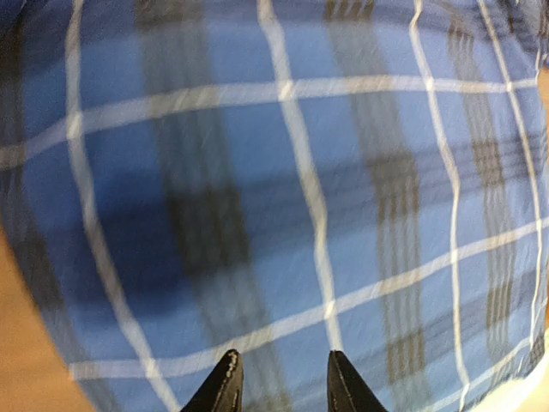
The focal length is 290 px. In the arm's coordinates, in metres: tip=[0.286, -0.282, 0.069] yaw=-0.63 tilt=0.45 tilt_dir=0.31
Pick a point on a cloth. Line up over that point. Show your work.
Cloth: pixel (285, 182)
Spot straight below the gripper: (254, 304)
Gap right in the picture ≈ 0.017 m
Gap up in the picture ≈ 0.065 m
Picture right, in the arm's axes = (cos(yaw), sin(yaw)) = (cos(-0.63), sin(-0.63)) = (0.808, -0.589)
Picture up, in the arm's axes = (-sin(yaw), cos(yaw)) = (0.589, 0.808)
Move = gap right · picture right + gap up · picture up = 0.017 · (0.808, -0.589) + 0.065 · (0.589, 0.808) = (0.052, 0.043) m
Goal = tip + move = (0.286, -0.282) + (0.052, 0.043) = (0.338, -0.239) m
Length of the move = √(0.052² + 0.043²) = 0.067 m
Lined up to begin with (within 0.02 m)? 0.067 ≥ 0.02, so no
